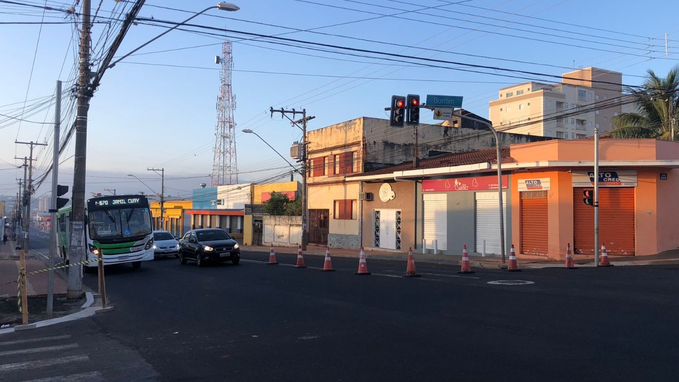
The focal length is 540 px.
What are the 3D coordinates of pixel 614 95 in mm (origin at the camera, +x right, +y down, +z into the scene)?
(36494, -12677, 72125)

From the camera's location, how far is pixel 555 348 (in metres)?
7.20

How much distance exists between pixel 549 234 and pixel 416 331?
55.9 ft

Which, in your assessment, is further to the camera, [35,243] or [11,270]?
[35,243]

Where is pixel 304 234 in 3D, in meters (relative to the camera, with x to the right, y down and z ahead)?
(-2.32, 2.86, 35.72)

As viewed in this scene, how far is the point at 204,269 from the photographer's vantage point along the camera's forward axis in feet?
72.0

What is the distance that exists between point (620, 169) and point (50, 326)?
21.7m

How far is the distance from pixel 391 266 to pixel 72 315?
41.7 feet

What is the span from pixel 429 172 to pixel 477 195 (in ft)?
9.85

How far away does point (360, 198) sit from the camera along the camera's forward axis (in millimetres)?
36250

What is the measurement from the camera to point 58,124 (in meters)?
13.2

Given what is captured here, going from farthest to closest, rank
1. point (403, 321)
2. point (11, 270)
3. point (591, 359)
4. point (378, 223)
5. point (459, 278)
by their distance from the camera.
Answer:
1. point (378, 223)
2. point (11, 270)
3. point (459, 278)
4. point (403, 321)
5. point (591, 359)

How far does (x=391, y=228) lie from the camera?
3372 centimetres

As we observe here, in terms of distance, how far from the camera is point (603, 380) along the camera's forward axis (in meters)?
5.81

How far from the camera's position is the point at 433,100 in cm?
2002

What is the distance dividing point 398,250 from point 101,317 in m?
22.9

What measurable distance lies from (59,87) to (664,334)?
13864mm

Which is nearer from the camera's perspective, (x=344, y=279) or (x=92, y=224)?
(x=344, y=279)

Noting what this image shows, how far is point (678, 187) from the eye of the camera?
23781 mm

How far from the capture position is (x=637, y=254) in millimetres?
22562

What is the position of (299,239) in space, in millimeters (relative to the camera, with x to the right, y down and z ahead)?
(-3215, 3876, 43844)

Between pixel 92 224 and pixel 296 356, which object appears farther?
pixel 92 224

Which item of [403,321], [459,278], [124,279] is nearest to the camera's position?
[403,321]
